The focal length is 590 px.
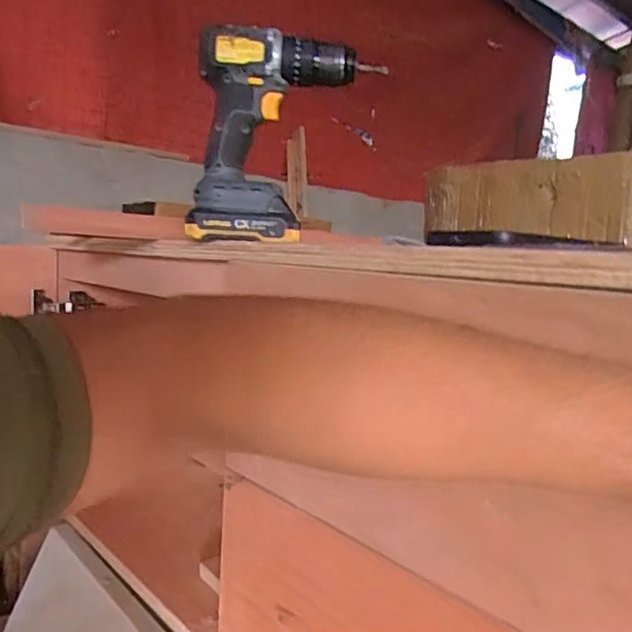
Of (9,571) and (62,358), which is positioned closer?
(62,358)

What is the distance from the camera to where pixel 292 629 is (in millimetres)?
523

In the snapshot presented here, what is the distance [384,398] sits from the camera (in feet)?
0.782

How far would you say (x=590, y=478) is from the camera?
9.20 inches

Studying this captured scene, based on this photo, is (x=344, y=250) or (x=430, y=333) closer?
(x=430, y=333)

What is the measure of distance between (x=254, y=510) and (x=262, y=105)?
1.302ft

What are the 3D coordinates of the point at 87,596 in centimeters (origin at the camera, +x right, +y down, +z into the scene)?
(-32.6, 40.0, 84.2)

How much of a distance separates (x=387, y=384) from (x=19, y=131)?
1.650m

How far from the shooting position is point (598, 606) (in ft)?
1.065

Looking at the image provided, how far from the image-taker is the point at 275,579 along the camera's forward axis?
1.773ft

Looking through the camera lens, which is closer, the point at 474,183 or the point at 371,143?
the point at 474,183

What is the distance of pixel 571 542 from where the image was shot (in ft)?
1.086

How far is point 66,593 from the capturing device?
0.873 metres

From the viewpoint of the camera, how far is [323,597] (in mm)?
498

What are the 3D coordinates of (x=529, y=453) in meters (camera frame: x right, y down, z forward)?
(0.085, 0.055, 0.236)

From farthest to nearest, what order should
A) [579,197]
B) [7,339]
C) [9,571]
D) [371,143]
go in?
[371,143] → [9,571] → [579,197] → [7,339]

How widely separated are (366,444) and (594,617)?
193 millimetres

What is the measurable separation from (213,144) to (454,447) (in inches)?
19.33

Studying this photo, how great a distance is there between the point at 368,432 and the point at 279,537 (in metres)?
0.337

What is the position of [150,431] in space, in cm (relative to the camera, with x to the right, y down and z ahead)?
(-6.8, 4.8, 24.6)

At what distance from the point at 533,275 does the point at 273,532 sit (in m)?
0.339

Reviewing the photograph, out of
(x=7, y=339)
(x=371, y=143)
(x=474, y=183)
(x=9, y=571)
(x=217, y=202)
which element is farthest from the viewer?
(x=371, y=143)

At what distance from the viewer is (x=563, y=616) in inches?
13.43
